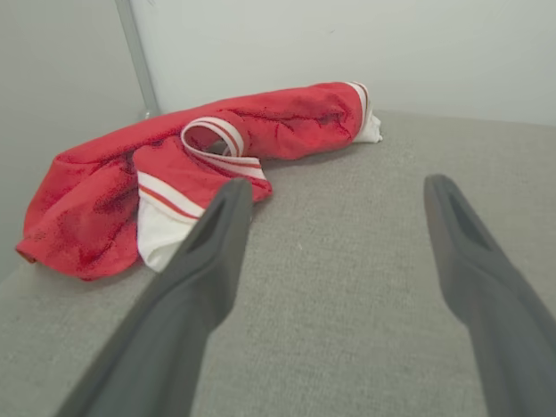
Give a pixel on the garment, and its distance along the optical axis in cm. (Use unknown if it's out of view.)
(92, 208), 32.4cm

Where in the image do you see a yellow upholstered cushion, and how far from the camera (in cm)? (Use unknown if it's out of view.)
unknown

